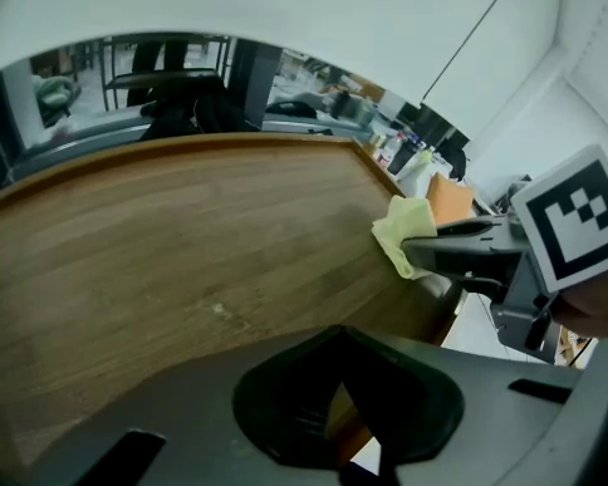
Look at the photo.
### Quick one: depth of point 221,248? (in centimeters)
14 centimeters from the camera.

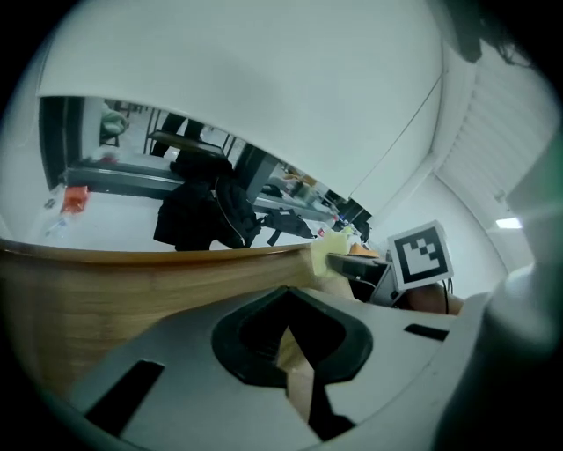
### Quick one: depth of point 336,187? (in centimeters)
86 centimeters from the camera.

